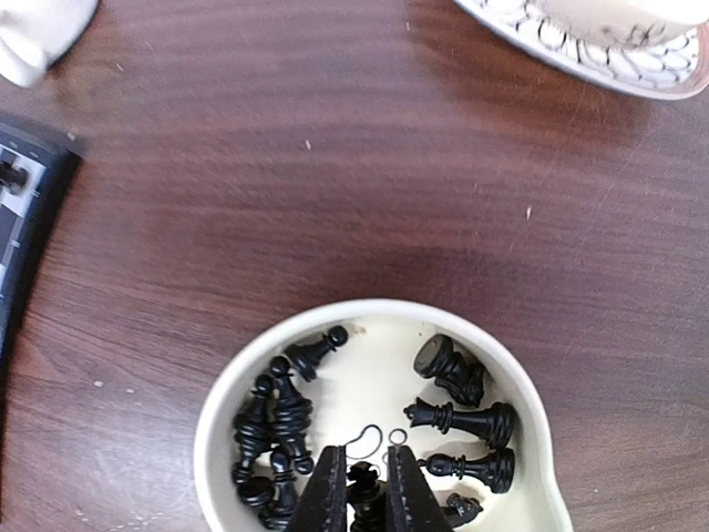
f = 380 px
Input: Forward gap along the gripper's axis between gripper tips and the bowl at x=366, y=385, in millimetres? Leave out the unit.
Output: 48
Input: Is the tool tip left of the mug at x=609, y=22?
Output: yes
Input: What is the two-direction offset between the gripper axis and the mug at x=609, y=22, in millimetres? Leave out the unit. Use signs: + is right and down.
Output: [114, -140]
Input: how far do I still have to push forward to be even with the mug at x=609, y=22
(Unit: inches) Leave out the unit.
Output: 3.7
